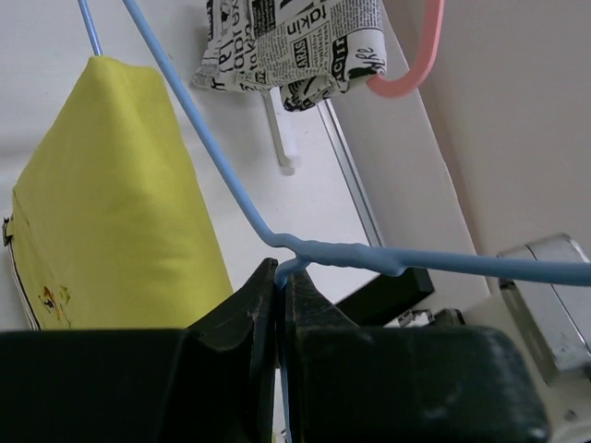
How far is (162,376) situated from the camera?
0.033 meters

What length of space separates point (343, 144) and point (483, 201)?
0.288 m

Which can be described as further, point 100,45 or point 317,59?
point 100,45

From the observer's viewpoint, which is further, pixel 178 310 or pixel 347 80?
pixel 347 80

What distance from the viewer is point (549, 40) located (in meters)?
0.538

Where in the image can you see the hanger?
[350,250]

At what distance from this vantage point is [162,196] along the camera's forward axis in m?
0.193

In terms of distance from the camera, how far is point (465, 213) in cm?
69.1

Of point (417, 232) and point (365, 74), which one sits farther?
point (417, 232)

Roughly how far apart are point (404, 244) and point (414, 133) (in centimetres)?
22.5

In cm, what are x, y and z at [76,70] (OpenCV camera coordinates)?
(-28.9, -20.3, 46.4)

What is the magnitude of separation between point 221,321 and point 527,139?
66.3cm

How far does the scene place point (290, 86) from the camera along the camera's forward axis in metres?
0.489

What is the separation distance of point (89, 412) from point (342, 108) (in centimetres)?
78.0

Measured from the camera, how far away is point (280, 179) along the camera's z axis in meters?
0.619

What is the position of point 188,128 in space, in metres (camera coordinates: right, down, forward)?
(-0.164, -0.147, 0.539)

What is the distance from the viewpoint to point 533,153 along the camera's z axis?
58.7 centimetres

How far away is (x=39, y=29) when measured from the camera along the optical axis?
44.9 centimetres
